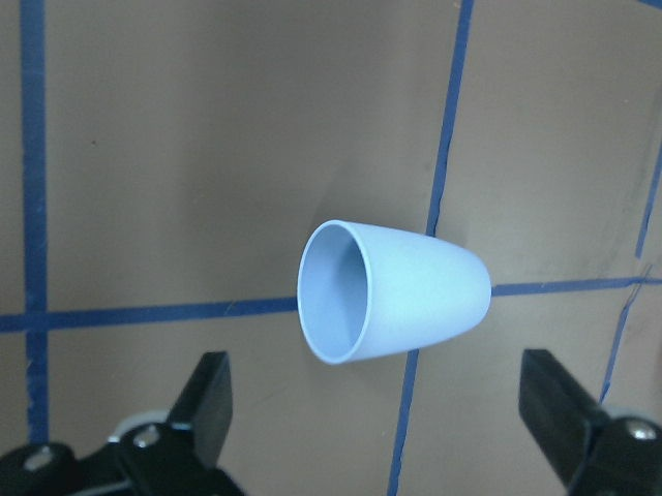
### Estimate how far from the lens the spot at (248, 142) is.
Roughly 27.2 centimetres.

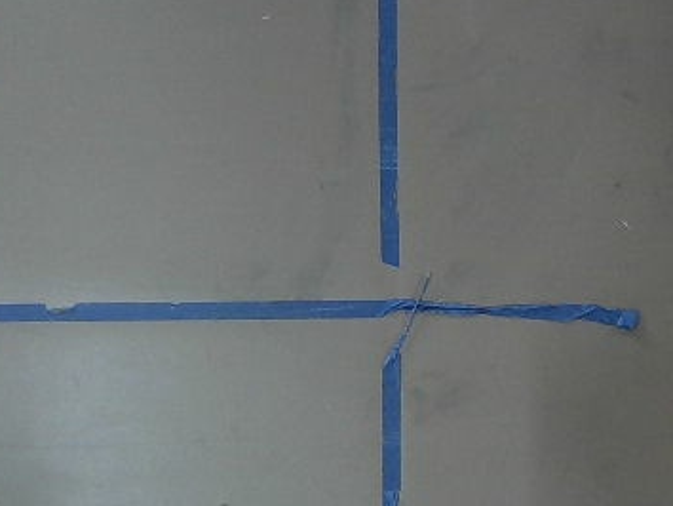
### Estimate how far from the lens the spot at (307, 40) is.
Roughly 48.6 centimetres.

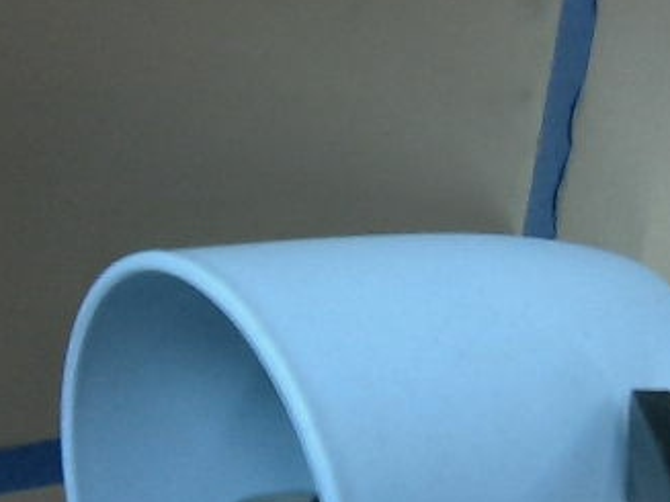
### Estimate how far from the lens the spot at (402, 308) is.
Roughly 14.0 centimetres.

